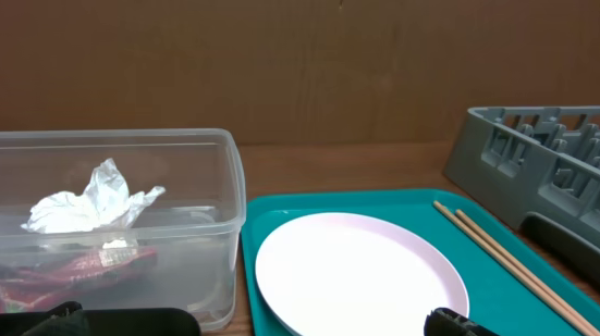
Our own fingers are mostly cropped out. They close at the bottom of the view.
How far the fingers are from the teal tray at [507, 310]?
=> 32.8 centimeters
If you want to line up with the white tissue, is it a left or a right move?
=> left
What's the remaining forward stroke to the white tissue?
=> 22.7 centimeters
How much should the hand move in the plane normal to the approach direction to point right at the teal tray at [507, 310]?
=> right by 22.8 centimeters and down by 16.1 centimeters
